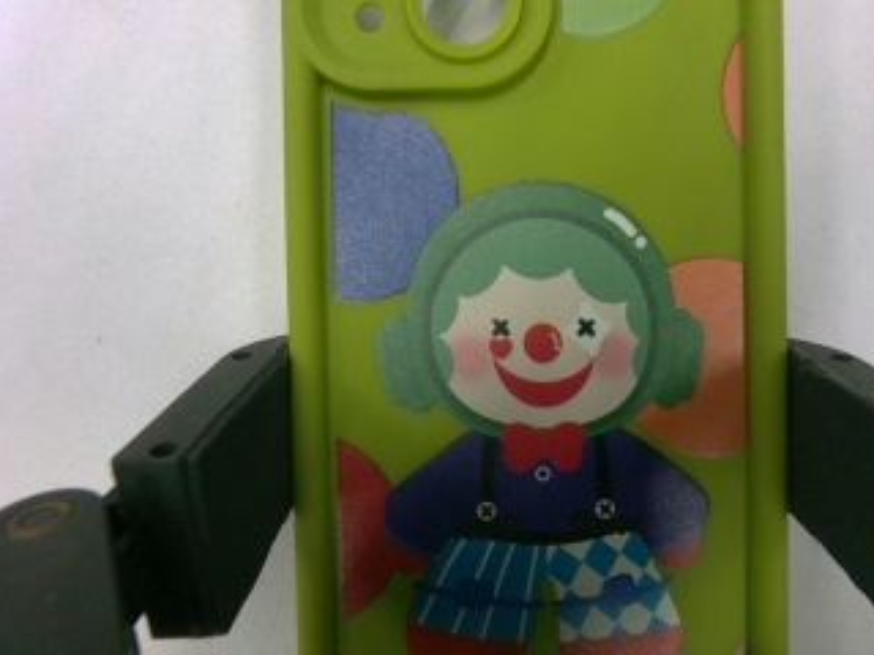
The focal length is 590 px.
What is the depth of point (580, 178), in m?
0.081
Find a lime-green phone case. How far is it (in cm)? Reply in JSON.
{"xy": [536, 197], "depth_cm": 8.1}
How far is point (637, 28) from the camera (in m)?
0.081
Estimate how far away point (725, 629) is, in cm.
8.3
